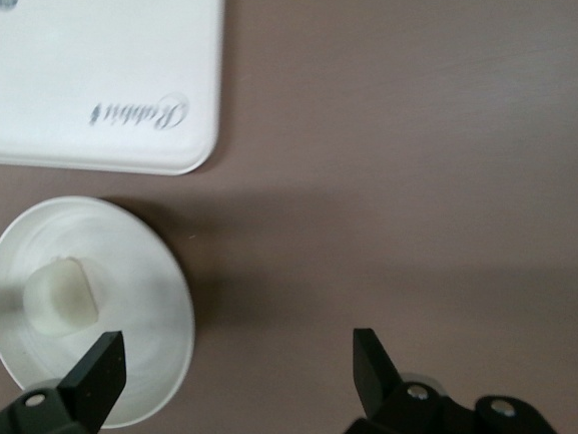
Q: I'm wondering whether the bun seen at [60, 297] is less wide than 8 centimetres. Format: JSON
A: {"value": true}
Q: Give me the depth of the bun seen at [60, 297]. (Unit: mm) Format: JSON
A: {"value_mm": 315}
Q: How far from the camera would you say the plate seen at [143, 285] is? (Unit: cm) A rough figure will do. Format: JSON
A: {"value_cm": 31}
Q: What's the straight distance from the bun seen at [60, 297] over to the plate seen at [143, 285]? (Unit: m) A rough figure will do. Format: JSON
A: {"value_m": 0.07}
